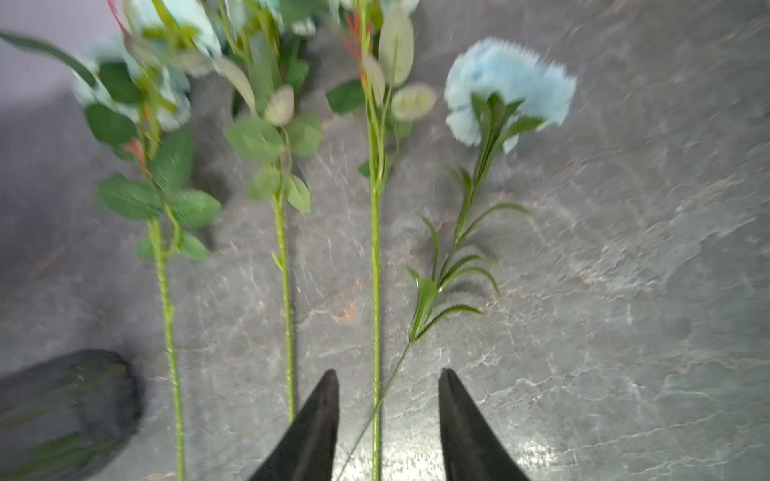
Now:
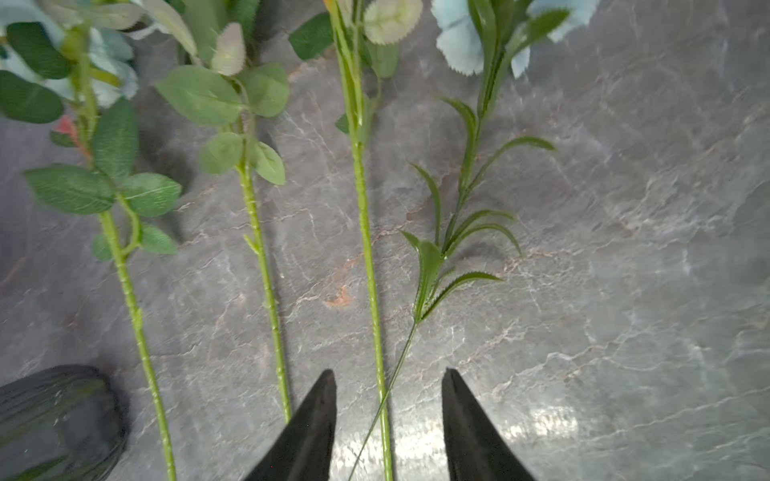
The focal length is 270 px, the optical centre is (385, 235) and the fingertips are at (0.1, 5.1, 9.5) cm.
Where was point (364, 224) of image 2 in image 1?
[375, 255]
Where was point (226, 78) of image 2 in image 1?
[274, 126]
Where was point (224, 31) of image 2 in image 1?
[278, 91]
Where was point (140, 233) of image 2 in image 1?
[180, 240]
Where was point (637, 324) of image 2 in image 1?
[589, 361]
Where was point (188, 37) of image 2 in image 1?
[249, 93]
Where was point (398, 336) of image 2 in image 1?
[393, 352]
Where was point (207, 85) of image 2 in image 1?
[261, 132]
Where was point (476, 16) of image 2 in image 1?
[476, 112]
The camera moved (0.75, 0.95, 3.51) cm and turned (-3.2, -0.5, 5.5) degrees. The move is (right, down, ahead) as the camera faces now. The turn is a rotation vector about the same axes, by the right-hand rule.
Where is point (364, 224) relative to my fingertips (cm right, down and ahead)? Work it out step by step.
Same point in image 1: (375, 255)
Lens distortion: small, but non-square pixels can throw off triangulation
Estimated depth ≈ 17.0 cm
Right of the camera = (x - centre x) * depth / focal length = (364 - 385) * 17.0 / 270 = -1.3 cm
Down from the camera = (y - centre y) * depth / focal length = (224 - 235) * 17.0 / 270 = -0.7 cm
From the fingertips = (right, down, depth) - fingertips = (-1.3, -0.7, 17.0) - (0.1, 5.1, 9.5) = (-1.4, -5.8, 7.5) cm
Between the fingers? no
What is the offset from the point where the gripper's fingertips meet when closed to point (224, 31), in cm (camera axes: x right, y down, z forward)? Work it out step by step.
Same point in image 1: (278, 91)
Lens distortion: small
Without the rotation = (278, 91) rotated by (3.2, 0.5, -5.5) degrees = (263, 83)
Disparity in y = 83 - 31 = 52 px
Pixels from centre = 83 - 235 = -152 px
Depth = (focal length * move down - pixels from centre * move ahead) / disparity = (270 * 0.95 - (-152) * 3.51) / 52 = (256.5 - (-533.52)) / 52 = 790.02 / 52 = 15.2 cm
Right of the camera ≈ -9.1 cm
Down from the camera ≈ -10.7 cm
From the fingertips = (right, down, depth) - fingertips = (-9.1, -10.7, 15.2) - (0.1, 5.1, 9.5) = (-9.2, -15.8, 5.7) cm
Between the fingers? no
